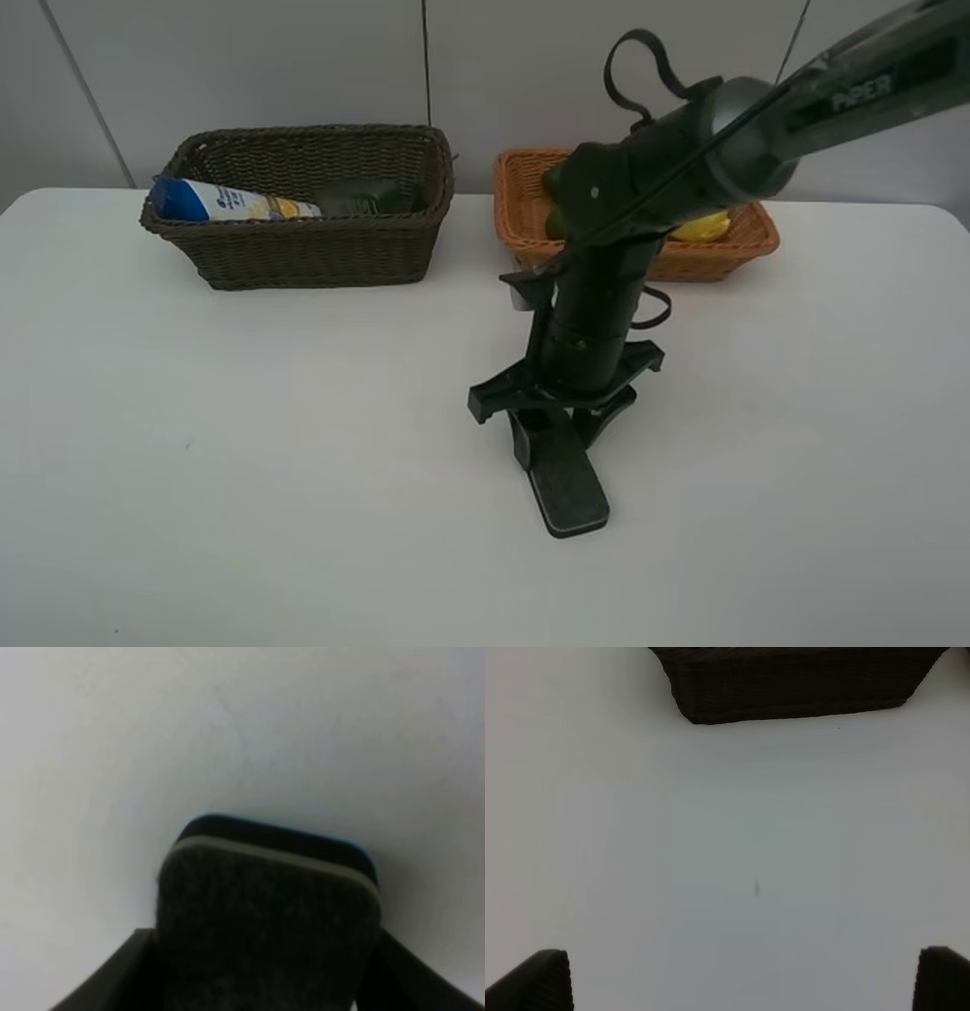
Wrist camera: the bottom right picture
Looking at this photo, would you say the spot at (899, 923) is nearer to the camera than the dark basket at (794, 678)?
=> yes
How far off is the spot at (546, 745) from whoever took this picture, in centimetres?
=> 50 centimetres
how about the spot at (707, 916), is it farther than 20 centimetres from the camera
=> yes
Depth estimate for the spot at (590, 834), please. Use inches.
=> 17 inches
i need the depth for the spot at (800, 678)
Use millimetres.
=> 480 millimetres
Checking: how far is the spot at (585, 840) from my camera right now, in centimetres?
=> 43 centimetres
